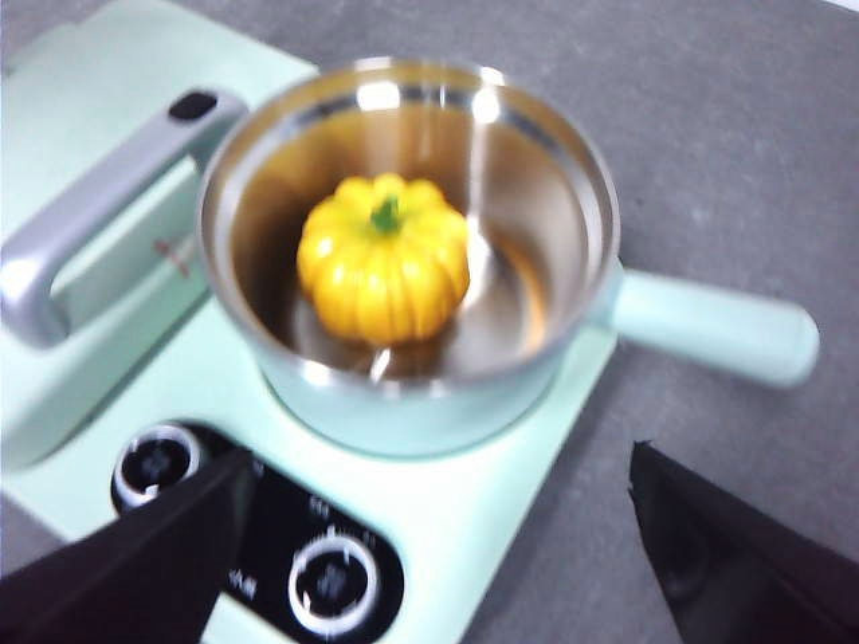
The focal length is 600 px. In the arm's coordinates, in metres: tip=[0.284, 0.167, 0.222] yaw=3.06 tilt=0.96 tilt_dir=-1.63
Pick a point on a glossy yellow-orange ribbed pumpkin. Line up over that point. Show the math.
Glossy yellow-orange ribbed pumpkin: at (384, 259)
Where the gripper would land: (451, 592)
Error right in the image ≈ -0.027 m
Error up in the image ≈ 0.120 m
Image right, in the arm's axes = (cos(yaw), sin(yaw)) = (cos(3.06), sin(3.06)) = (-0.997, 0.082)
Image up, in the arm's axes = (-sin(yaw), cos(yaw)) = (-0.082, -0.997)
Move = error right * image right + error up * image up = -0.027 * (-0.997, 0.082) + 0.120 * (-0.082, -0.997) = (0.017, -0.122) m
Goal = tip + move = (0.284, 0.167) + (0.017, -0.122) = (0.301, 0.045) m
Length of the move = sqrt(0.017^2 + (-0.122)^2) = 0.123 m
Lined up already (within 0.02 m)? 0.123 >= 0.02, so no
